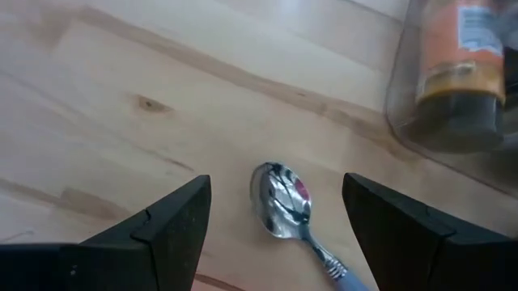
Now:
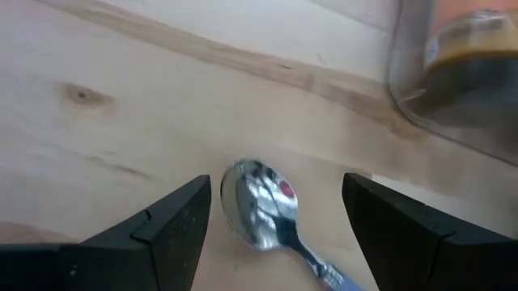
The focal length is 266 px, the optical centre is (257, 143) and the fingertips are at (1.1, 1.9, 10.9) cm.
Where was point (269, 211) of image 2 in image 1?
[285, 204]
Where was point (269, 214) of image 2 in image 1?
[285, 207]
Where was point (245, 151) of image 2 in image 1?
[270, 157]
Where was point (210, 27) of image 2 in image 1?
[245, 61]
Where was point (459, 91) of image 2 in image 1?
[443, 121]
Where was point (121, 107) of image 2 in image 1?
[177, 115]
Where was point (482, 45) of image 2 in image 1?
[459, 85]
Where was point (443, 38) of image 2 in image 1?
[430, 78]
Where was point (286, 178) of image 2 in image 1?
[301, 179]
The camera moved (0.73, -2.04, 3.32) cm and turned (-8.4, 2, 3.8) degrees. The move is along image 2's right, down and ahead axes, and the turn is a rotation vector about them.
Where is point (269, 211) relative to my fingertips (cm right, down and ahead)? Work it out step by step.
Same point in image 1: (285, 204)
Lens distortion: small
Corrected for the turn = (285, 204) rotated by (8.4, -2, -3.8) degrees = (278, 162)
Parallax in y = 162 - 211 = -49 px
Pixels from centre = 162 - 143 = 19 px
Depth = (focal length * move down - pixels from centre * move ahead) / parallax = (266 * (-2.04) - 19 * 3.32) / (-49) = (-542.64 - 63.08) / (-49) = -605.72 / (-49) = 12.4 cm
Right of the camera = (x - centre x) * depth / focal length = (269 - 257) * 12.4 / 266 = 0.6 cm
Down from the camera = (y - centre y) * depth / focal length = (211 - 143) * 12.4 / 266 = 3.2 cm
From the fingertips = (right, down, depth) - fingertips = (0.6, 3.2, 12.4) - (1.1, 1.9, 10.9) = (-0.5, 1.3, 1.5) cm
Between the fingers? maybe
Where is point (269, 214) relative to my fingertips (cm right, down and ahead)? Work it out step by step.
Same point in image 1: (285, 207)
Lens distortion: small
Corrected for the turn = (285, 207) rotated by (8.4, -2, -3.8) degrees = (278, 165)
Parallax in y = 165 - 214 = -49 px
Pixels from centre = 165 - 143 = 22 px
Depth = (focal length * move down - pixels from centre * move ahead) / parallax = (266 * (-2.04) - 22 * 3.32) / (-49) = (-542.64 - 73.04) / (-49) = -615.68 / (-49) = 12.6 cm
Right of the camera = (x - centre x) * depth / focal length = (269 - 257) * 12.6 / 266 = 0.6 cm
Down from the camera = (y - centre y) * depth / focal length = (214 - 143) * 12.6 / 266 = 3.4 cm
From the fingertips = (right, down, depth) - fingertips = (0.6, 3.4, 12.6) - (1.1, 1.9, 10.9) = (-0.5, 1.5, 1.7) cm
Between the fingers? no
